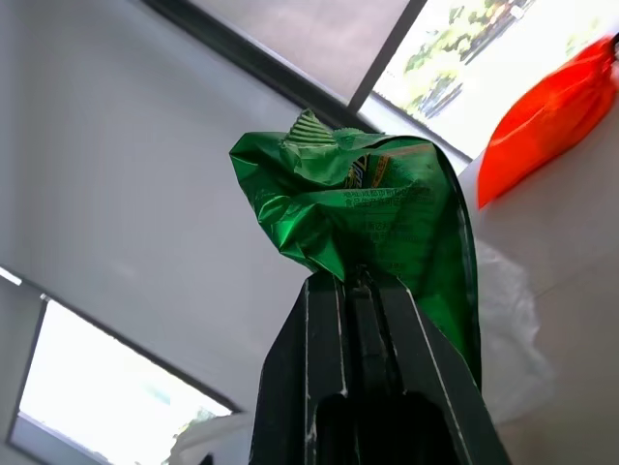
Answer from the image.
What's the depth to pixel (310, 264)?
about 10.0 cm

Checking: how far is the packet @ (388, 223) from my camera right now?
about 11.2 cm

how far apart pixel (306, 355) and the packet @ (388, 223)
about 5.7 cm

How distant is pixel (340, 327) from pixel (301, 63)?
about 84.1 cm

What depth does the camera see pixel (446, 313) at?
about 12.3 cm

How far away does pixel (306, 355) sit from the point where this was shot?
about 6.6 cm

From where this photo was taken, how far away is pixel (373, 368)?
about 6.5 cm

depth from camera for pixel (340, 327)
about 7.2 cm

